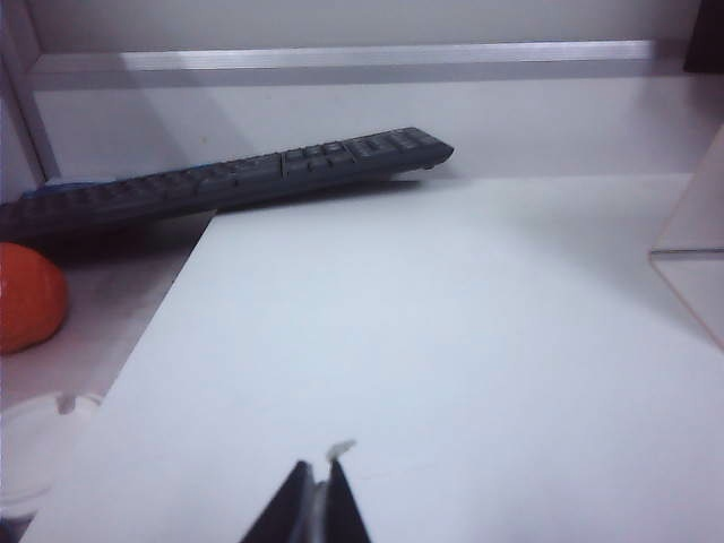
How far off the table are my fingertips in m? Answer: About 0.100m.
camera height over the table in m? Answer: About 0.181m.
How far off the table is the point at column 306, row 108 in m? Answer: About 0.053m.
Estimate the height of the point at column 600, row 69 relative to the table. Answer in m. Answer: About 0.085m.
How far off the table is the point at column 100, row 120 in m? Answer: About 0.045m.
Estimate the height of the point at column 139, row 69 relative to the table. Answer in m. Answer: About 0.097m.
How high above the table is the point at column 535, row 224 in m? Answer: About 0.000m.
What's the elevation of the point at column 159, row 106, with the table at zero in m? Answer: About 0.059m.
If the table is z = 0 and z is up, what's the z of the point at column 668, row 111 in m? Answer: About 0.041m.
